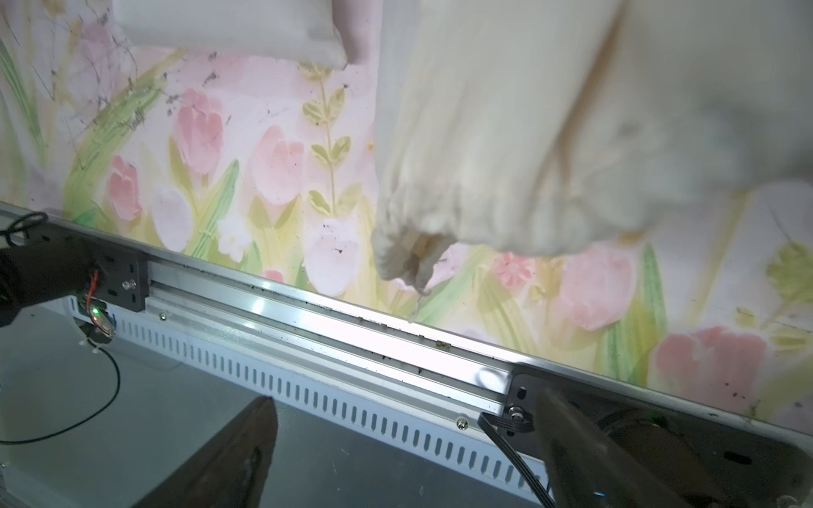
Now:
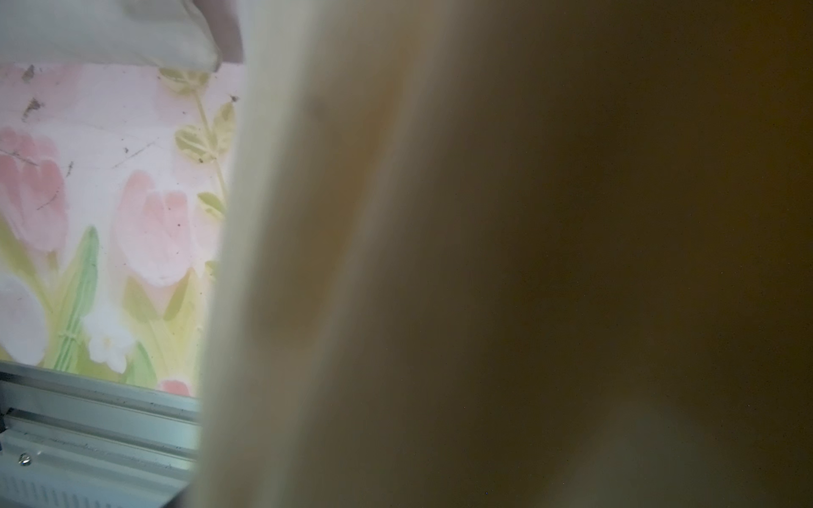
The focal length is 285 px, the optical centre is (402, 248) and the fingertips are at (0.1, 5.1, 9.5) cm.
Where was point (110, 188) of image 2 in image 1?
[253, 135]
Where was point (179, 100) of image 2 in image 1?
[309, 84]
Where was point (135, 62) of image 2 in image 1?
[291, 57]
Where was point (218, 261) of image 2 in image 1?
[317, 191]
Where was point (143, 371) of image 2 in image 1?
[254, 262]
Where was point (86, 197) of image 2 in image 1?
[235, 140]
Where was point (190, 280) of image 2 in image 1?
[296, 202]
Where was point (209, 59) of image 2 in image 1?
[342, 62]
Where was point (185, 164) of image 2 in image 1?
[306, 124]
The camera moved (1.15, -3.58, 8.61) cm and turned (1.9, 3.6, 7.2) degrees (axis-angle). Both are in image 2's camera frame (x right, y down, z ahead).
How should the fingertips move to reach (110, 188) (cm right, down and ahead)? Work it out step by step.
Match in image 1: (253, 135)
Lens distortion: small
With the camera's turn undone = (253, 135) rotated by (-1.9, -3.6, -7.2) degrees = (218, 163)
Parallax in x = 218 − 110 = 108 px
Pixels from centre = 218 − 402 = -184 px
Depth = (focal length × move right − pixels from centre × move ahead) / parallax = (285 × 1.15 − (-184) × 8.61) / 108 = (327.75 − (-1584.24)) / 108 = 1911.99 / 108 = 17.7 cm
Right of the camera ≈ -18.2 cm
Down from the camera ≈ -3.4 cm
From the fingertips = (right, down, depth) − fingertips = (-18.2, -3.4, 17.7) − (0.1, 5.1, 9.5) = (-18.3, -8.5, 8.2) cm
Would the fingertips close on that exact spot? no
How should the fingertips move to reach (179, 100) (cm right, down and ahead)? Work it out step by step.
Match in image 1: (309, 84)
Lens distortion: small
With the camera's turn undone = (309, 84) rotated by (-1.9, -3.6, -7.2) degrees = (271, 106)
Parallax in x = 271 − 179 = 92 px
Pixels from centre = 271 − 402 = -131 px
Depth = (focal length × move right − pixels from centre × move ahead) / parallax = (285 × 1.15 − (-131) × 8.61) / 92 = (327.75 − (-1127.91)) / 92 = 1455.66 / 92 = 15.8 cm
Right of the camera ≈ -12.4 cm
Down from the camera ≈ -7.7 cm
From the fingertips = (right, down, depth) − fingertips = (-12.4, -7.7, 15.8) − (0.1, 5.1, 9.5) = (-12.5, -12.8, 6.3) cm
Would the fingertips close on that exact spot? no
